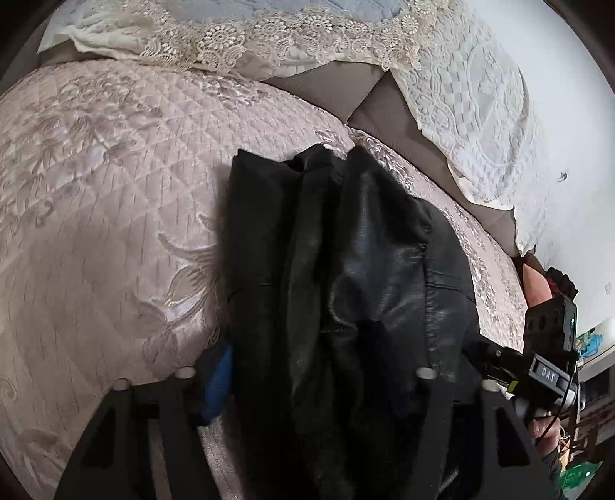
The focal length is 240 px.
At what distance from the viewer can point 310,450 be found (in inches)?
2.72

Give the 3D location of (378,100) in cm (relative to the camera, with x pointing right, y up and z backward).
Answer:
(14.9, 31.9, -41.6)

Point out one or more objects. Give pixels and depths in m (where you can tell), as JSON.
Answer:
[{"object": "lace-edged pillows", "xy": [268, 41]}, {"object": "bed", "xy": [95, 191]}, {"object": "jacket", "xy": [346, 277], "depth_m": 0.101}]

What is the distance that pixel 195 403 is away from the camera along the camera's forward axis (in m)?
0.060

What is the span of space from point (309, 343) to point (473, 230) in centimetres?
68.2

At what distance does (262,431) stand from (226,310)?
0.210ft

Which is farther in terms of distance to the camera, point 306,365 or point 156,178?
point 156,178

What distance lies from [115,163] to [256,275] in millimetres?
136

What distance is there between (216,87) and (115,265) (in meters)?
0.276

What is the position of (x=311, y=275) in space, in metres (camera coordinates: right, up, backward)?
(0.002, -0.011, -0.106)

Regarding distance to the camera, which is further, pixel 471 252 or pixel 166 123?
pixel 471 252

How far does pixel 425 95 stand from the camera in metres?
0.381

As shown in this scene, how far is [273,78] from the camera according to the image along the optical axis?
12.70 inches

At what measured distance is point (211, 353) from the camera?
0.278 ft

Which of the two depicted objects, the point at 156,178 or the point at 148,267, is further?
the point at 156,178

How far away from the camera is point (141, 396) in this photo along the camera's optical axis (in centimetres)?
5.5

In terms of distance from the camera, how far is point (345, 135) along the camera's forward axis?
0.387 meters

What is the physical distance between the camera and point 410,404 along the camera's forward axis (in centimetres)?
6.1
